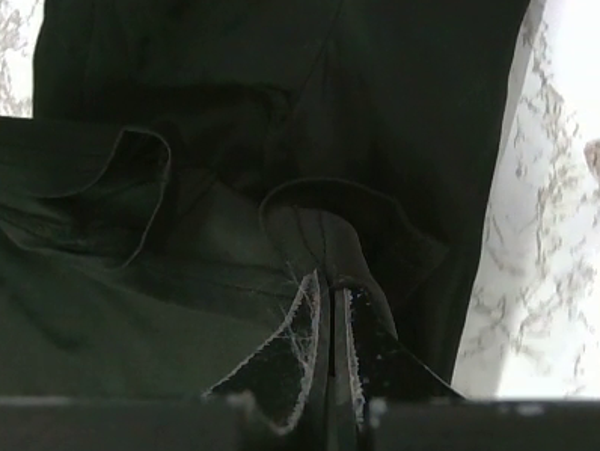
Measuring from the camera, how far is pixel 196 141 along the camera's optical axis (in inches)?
9.66

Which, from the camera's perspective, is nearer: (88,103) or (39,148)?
(39,148)

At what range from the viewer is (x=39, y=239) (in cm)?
20.3

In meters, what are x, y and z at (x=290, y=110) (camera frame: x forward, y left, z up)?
(0.227, 0.003, 0.044)

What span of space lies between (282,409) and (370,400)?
11mm

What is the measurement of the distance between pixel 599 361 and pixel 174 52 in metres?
0.205

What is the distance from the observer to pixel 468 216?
0.212 m

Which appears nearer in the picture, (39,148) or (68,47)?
(39,148)

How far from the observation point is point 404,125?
21.1 cm

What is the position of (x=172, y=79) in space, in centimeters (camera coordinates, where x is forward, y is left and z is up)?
(24.6, 5.2, 6.1)

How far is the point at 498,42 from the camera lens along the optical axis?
0.201 metres

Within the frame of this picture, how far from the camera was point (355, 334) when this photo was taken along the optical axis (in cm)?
10.3

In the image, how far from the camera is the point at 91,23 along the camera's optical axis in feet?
0.860

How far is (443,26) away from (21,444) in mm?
201

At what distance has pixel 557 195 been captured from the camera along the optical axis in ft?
0.680

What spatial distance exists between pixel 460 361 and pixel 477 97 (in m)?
0.102

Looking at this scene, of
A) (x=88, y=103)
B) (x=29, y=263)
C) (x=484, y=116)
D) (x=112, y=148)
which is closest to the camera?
(x=112, y=148)
